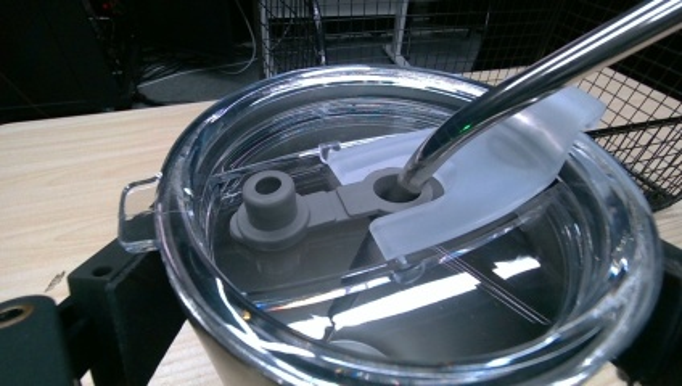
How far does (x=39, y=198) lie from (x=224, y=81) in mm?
1697

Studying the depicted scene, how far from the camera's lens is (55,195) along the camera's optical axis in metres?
0.281

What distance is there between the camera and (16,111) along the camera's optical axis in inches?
45.09

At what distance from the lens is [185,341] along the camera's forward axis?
0.650 feet

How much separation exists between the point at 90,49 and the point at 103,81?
11.5 centimetres

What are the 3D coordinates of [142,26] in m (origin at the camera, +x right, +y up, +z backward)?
(-1.028, 0.866, -1.801)

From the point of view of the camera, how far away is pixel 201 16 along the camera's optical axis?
5.377 ft

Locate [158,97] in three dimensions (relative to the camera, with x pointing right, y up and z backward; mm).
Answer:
(-869, 457, -1663)

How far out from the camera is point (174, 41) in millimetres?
1792

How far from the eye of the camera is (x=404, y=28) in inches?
85.05

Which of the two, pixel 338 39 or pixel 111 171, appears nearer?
pixel 111 171

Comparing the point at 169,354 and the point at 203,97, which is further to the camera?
the point at 203,97

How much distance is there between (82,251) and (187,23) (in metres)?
1.782

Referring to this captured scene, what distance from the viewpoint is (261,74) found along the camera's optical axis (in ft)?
6.204

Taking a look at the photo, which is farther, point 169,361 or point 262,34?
point 262,34

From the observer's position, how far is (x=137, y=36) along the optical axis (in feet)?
6.038

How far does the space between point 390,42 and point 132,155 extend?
2.213m

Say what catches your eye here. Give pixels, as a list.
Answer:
- metal straw [521, 82]
- clear lid [419, 266]
